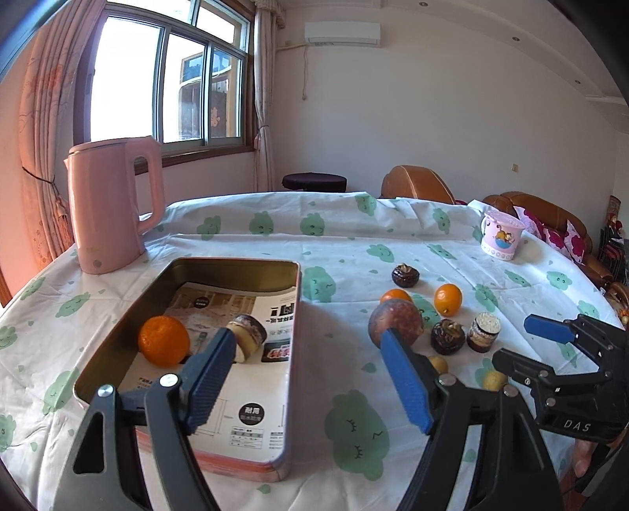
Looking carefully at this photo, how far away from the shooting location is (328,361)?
0.193 metres

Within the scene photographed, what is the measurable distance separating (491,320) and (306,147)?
2.541 m

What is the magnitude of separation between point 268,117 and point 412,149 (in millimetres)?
1501

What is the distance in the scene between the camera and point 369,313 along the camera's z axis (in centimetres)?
25.0

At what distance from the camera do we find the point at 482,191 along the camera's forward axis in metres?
2.092

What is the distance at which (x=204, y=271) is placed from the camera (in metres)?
0.260

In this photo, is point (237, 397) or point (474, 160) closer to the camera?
point (237, 397)

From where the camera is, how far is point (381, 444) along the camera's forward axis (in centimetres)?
12.5

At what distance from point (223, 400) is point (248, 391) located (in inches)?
0.80

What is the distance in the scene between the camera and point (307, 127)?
2.228 meters

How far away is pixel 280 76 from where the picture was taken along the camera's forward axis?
1.977 m

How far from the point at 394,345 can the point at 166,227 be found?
1.470ft

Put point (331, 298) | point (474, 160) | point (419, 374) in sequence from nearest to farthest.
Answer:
1. point (419, 374)
2. point (331, 298)
3. point (474, 160)

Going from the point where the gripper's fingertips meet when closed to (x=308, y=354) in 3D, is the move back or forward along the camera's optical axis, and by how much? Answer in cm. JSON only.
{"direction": "forward", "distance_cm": 7.0}

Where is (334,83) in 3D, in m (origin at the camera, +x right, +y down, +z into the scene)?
(0.281, -1.933, 1.939)

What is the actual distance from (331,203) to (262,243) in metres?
0.157

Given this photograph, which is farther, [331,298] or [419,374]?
[331,298]

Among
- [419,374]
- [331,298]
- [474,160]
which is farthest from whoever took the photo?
[474,160]

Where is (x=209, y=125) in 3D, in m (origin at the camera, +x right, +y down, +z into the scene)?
(-0.759, -1.109, 1.505)

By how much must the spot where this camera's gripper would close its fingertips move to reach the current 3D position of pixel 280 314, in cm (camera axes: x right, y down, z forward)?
(-2.7, 1.1, 10.8)

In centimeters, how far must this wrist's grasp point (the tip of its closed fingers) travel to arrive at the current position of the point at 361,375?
8.5

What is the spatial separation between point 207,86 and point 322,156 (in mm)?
1403

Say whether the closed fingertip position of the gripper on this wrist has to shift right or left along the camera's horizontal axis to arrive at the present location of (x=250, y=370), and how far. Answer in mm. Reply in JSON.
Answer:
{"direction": "left", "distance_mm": 46}

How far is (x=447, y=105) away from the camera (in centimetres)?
176.3

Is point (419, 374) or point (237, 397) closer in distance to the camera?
point (419, 374)

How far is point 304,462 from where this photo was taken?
0.115m

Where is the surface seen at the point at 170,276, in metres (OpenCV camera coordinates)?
(-0.155, 0.008, 0.240)
